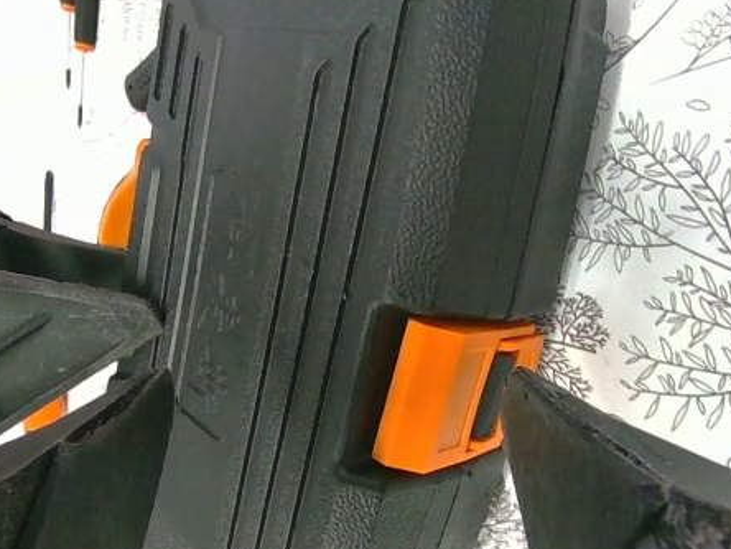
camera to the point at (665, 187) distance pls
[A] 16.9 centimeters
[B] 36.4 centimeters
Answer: A
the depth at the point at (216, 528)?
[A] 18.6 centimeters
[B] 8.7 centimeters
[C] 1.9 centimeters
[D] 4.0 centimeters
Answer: A
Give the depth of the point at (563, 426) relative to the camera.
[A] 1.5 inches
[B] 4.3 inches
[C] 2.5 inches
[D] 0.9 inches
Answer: B
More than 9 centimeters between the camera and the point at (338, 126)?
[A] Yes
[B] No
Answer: A
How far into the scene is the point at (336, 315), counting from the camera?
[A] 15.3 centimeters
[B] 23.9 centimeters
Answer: A
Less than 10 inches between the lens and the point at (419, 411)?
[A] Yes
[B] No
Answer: A
